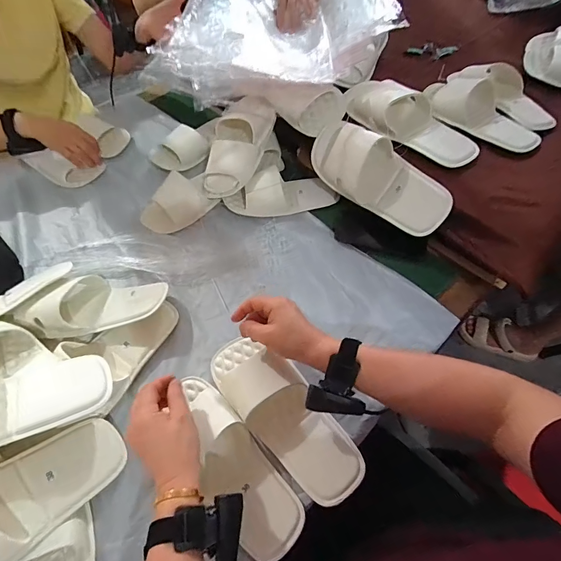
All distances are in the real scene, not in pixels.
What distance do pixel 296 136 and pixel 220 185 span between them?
19.6 centimetres

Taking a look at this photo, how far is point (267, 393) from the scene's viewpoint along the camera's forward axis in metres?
0.484

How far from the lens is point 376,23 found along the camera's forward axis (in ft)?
2.054

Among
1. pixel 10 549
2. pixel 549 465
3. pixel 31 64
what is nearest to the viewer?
pixel 549 465

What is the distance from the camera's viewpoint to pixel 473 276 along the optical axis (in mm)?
610

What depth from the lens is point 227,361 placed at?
1.790ft

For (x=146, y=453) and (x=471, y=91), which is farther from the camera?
(x=471, y=91)

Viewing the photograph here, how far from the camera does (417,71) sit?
0.773 metres

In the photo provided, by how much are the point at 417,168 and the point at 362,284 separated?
0.213 m

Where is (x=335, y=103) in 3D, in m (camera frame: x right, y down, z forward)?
(0.106, -0.342, 0.696)

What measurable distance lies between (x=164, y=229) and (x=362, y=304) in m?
0.396

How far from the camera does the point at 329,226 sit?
2.246 ft

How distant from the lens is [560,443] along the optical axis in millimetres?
323

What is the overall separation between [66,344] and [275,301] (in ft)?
1.065

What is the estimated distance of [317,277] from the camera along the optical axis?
24.98 inches

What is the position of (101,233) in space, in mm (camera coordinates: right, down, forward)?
(-352, -93, 709)

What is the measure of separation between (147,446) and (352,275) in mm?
408

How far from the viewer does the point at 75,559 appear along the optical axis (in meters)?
0.433

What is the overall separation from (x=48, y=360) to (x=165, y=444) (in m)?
0.235

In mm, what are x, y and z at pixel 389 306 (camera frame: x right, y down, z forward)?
(180, 43, 596)

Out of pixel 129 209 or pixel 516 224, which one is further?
pixel 129 209

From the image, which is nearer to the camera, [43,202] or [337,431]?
[337,431]

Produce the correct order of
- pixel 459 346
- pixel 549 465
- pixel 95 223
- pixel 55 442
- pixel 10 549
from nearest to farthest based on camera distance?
pixel 549 465, pixel 10 549, pixel 55 442, pixel 95 223, pixel 459 346
